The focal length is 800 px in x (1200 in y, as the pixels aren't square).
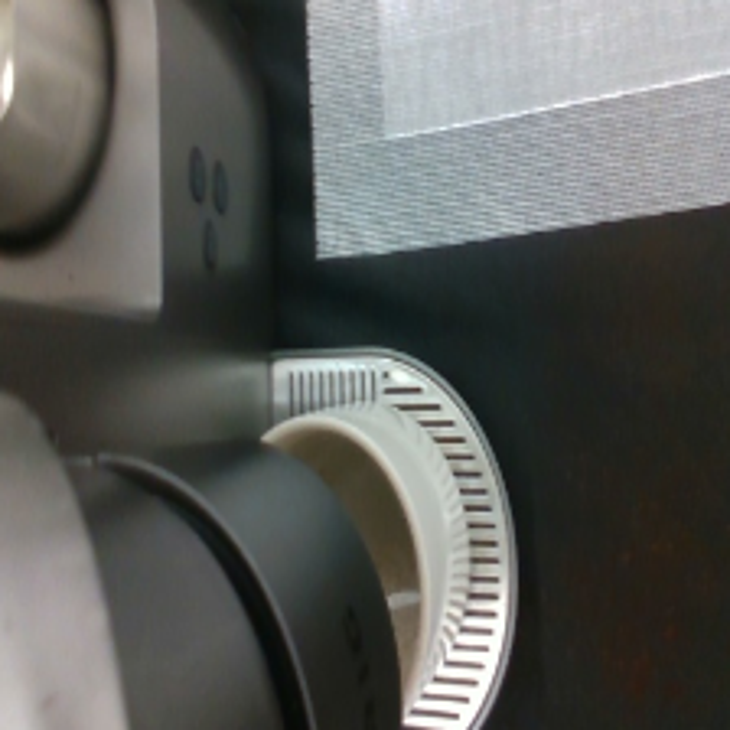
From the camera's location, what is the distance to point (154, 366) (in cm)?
31.5

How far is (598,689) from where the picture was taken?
0.40 m

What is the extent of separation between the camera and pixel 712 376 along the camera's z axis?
393 millimetres

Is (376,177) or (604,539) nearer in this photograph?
(604,539)

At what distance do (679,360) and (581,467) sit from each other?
59mm

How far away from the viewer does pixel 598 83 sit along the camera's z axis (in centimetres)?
41.1

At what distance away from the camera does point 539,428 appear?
41.2cm

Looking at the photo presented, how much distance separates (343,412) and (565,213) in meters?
0.14

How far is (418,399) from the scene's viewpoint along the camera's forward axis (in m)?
0.41

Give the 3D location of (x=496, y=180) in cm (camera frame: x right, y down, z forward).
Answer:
(6.3, -6.5, 42.2)

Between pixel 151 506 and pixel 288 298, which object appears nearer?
pixel 151 506

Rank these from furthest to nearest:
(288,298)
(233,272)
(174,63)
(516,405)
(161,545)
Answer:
(288,298) > (516,405) > (233,272) > (174,63) > (161,545)

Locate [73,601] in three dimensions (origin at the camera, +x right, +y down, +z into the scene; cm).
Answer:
(-4.8, 2.5, 12.8)

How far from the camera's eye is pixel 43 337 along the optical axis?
25.1 centimetres

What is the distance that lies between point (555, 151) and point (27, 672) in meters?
0.34

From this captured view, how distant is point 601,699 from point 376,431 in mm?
156

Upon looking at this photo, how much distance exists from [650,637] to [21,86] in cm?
32.2

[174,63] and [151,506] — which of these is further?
[174,63]

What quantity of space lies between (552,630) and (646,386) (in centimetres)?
9.5

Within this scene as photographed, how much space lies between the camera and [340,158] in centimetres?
44.2

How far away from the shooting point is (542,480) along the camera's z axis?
1.350 feet

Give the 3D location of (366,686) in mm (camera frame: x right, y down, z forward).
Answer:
(-3, 52, 197)

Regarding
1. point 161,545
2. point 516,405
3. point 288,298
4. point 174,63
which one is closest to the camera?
point 161,545
